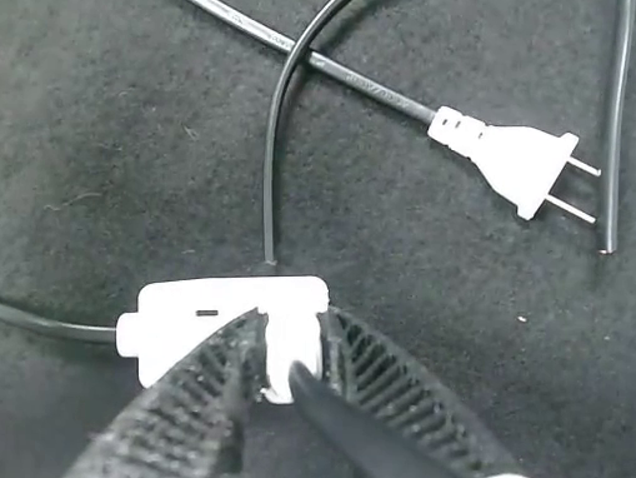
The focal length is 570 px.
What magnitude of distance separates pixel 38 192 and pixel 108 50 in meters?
0.049

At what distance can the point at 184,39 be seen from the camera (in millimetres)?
181

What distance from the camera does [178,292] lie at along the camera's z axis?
0.149 m

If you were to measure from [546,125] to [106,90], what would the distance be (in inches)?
5.31

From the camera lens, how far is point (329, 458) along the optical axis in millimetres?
158

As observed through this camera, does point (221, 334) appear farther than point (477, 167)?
No

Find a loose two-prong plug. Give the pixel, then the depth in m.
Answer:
(511,167), 0.156 m

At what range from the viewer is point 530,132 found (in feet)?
0.514

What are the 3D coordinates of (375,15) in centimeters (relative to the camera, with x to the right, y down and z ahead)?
(1.8, -6.9, 17.7)

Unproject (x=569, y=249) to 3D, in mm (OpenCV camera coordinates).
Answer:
(72, 3, 161)

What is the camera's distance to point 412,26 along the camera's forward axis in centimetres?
17.6

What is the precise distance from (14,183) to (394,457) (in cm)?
15.2

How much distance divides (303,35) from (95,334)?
0.109 metres

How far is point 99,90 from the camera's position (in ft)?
0.594

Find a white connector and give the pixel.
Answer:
(219, 314)

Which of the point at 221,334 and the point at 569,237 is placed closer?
the point at 221,334

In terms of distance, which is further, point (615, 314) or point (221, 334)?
point (615, 314)

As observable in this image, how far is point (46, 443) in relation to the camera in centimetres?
16.5

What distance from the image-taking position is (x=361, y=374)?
0.111 meters
